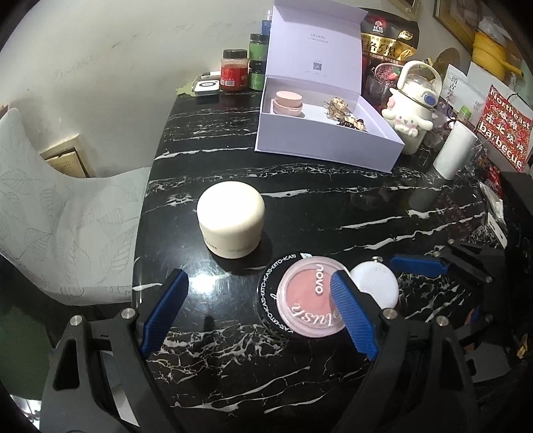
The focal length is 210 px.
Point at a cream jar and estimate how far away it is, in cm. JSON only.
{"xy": [231, 220], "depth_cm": 14.4}
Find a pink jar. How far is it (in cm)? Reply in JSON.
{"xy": [288, 102], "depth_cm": 33.1}
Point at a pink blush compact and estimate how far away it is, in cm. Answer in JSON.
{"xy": [306, 300], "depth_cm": 11.8}
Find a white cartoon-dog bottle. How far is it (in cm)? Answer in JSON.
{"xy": [410, 117], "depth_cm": 25.6}
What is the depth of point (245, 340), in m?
0.134
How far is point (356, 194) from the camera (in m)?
0.244
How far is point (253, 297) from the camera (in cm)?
15.7
